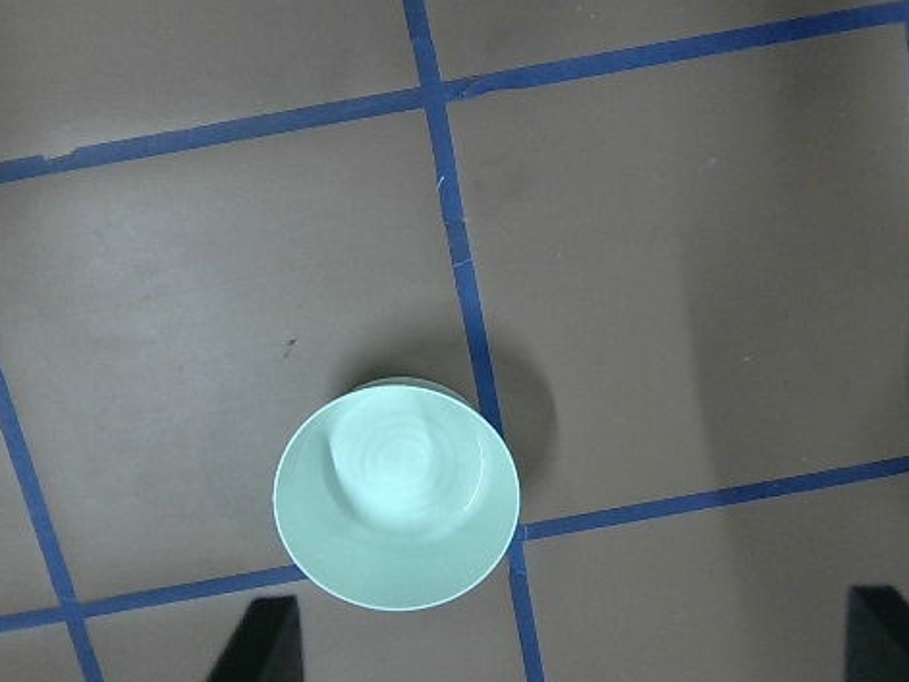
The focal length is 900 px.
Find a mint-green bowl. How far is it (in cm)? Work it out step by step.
Pixel: (396, 482)
Endpoints: (345, 396), (447, 600)
Span in pixels = √((447 - 345)² + (600 - 396)²) = 228 px
Real span ≈ 11.4 cm
Distance = focal length · real span / span in pixels = 900 · 11.4 / 228 = 45.0 cm
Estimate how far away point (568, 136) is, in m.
0.44
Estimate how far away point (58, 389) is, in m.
0.46
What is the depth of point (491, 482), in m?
0.46
